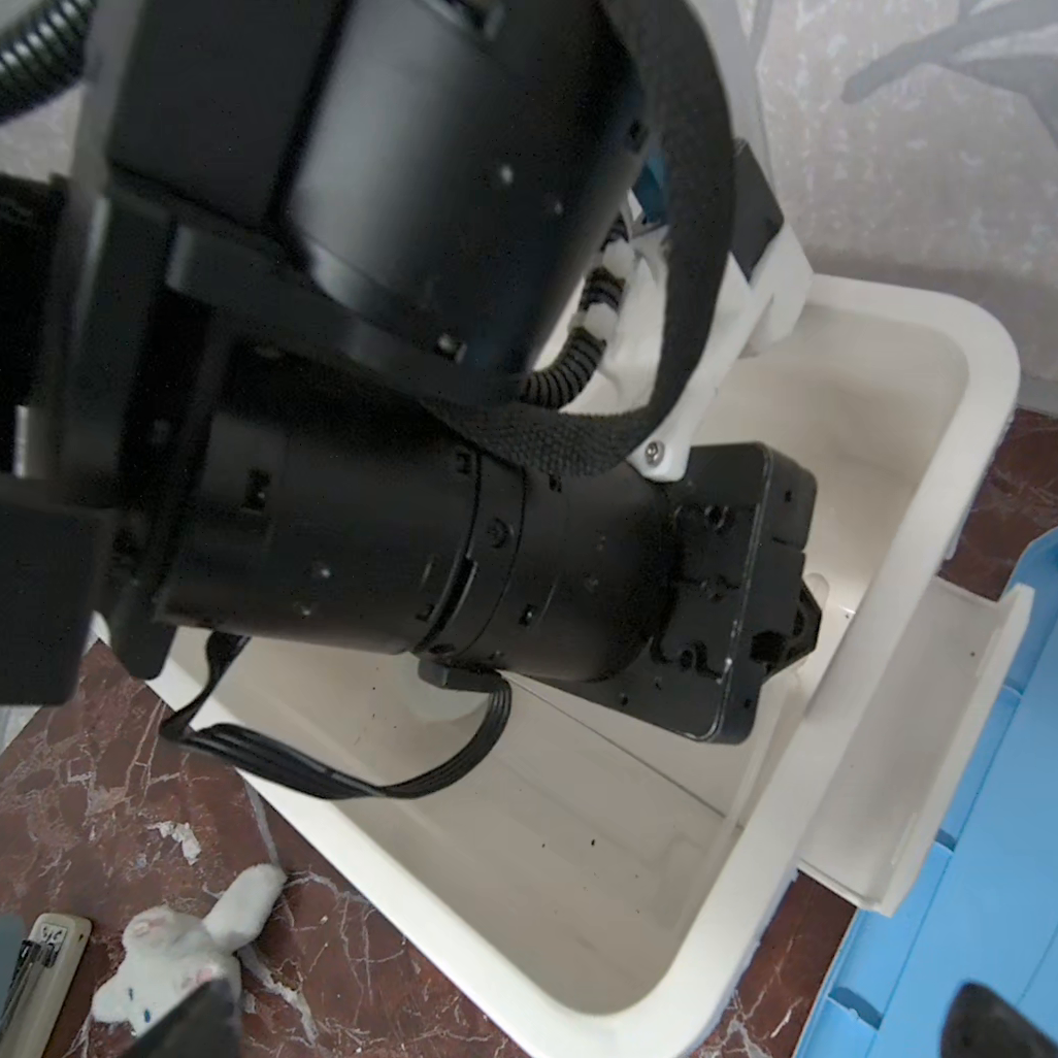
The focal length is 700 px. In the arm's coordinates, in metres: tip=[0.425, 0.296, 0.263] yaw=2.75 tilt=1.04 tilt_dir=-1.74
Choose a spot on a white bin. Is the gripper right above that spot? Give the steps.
White bin: at (590, 874)
Where the gripper would land: (696, 1030)
Offset right in the picture ~ -0.083 m
Offset up in the picture ~ 0.070 m
Picture right, in the arm's axes = (cos(yaw), sin(yaw)) = (cos(2.75), sin(2.75)) = (-0.924, 0.382)
Picture up, in the arm's axes = (-sin(yaw), cos(yaw)) = (-0.382, -0.924)
Move = offset right * picture right + offset up * picture up = -0.083 * (-0.924, 0.382) + 0.070 * (-0.382, -0.924) = (0.050, -0.096) m
Goal = tip + move = (0.425, 0.296) + (0.050, -0.096) = (0.475, 0.200) m
Length of the move = sqrt(0.050**2 + (-0.096)**2) = 0.108 m
Lined up (within 0.02 m)? 0.108 >= 0.02, so no
